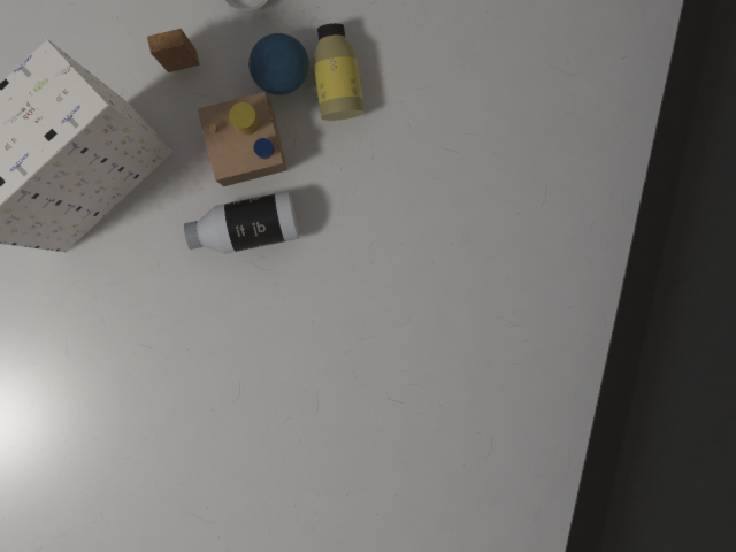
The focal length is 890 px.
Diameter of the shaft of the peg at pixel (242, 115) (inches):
1 inch
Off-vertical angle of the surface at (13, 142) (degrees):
90°
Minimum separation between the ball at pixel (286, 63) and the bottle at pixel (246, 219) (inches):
4 inches
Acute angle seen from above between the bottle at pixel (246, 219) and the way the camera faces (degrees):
81°
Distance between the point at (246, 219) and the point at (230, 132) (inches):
4 inches
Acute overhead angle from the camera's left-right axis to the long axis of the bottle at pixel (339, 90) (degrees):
82°
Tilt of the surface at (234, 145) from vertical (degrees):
90°
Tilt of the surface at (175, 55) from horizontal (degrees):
90°
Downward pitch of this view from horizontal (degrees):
89°
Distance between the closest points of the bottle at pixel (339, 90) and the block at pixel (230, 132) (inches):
2 inches
